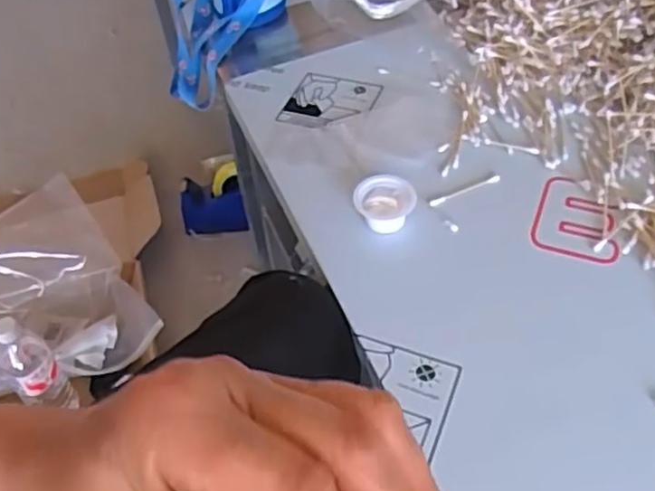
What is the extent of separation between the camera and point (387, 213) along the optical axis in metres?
0.601

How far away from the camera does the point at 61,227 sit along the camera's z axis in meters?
1.146

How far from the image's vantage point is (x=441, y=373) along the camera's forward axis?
1.723 feet

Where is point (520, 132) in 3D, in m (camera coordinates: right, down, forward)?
(0.189, -0.112, 0.686)

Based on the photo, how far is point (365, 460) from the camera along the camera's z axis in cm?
18.4

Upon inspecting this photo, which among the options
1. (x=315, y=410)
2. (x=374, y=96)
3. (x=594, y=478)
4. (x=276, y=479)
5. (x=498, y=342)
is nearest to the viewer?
(x=276, y=479)

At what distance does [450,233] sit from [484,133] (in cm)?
13.3

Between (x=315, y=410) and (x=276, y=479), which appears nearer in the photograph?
(x=276, y=479)

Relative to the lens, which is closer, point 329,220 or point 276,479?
point 276,479

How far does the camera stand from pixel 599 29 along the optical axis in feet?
2.272

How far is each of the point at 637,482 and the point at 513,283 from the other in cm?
17.3

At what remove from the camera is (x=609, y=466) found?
472 millimetres

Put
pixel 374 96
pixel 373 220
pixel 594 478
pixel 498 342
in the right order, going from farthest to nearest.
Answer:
1. pixel 374 96
2. pixel 373 220
3. pixel 498 342
4. pixel 594 478

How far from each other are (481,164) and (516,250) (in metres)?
0.110

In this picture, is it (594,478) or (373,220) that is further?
(373,220)

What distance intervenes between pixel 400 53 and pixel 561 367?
1.353ft

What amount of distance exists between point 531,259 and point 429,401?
160mm

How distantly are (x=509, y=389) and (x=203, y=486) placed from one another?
38.0 cm

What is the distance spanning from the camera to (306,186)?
0.657 metres

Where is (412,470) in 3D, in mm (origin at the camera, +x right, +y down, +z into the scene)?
(24, 64, 199)

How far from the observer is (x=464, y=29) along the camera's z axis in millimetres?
776

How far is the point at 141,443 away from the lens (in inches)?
7.15

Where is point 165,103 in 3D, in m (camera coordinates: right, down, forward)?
(-0.345, -0.301, 1.413)
